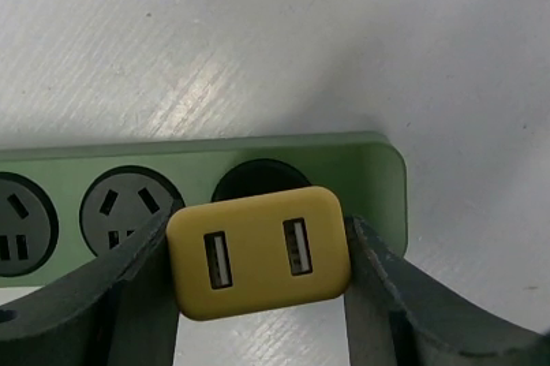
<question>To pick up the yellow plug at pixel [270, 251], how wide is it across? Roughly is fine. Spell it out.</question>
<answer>Twenty-five millimetres</answer>
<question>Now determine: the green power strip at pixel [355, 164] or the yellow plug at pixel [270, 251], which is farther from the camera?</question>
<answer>The green power strip</answer>
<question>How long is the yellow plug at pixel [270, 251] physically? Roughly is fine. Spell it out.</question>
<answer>Thirty-nine millimetres</answer>
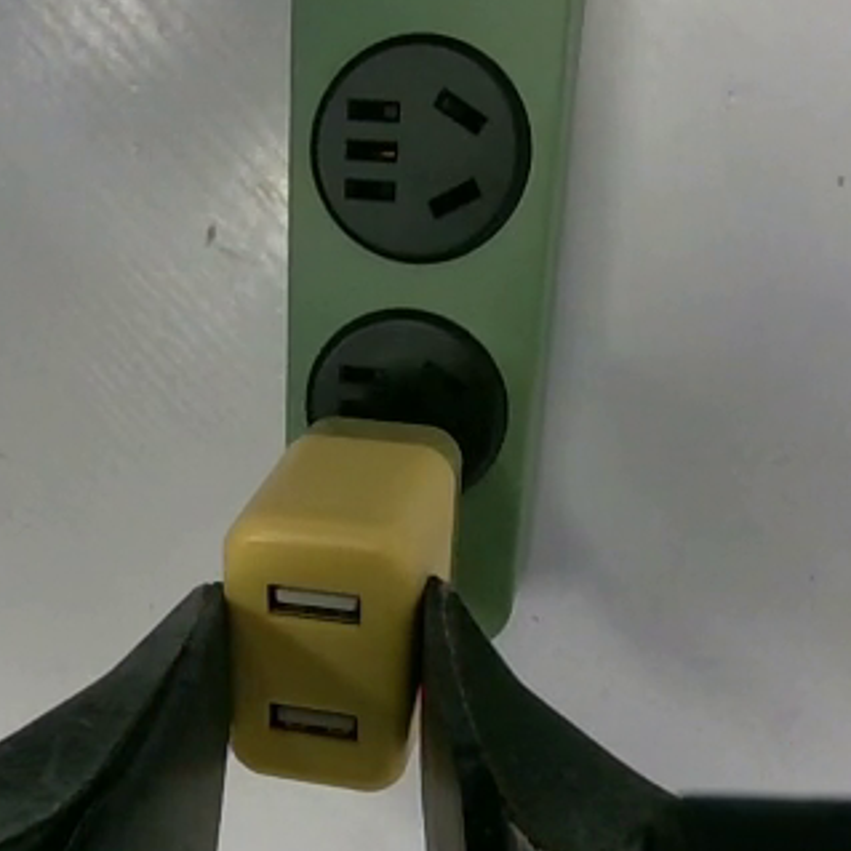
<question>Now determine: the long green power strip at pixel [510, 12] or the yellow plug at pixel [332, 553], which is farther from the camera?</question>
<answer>The long green power strip</answer>
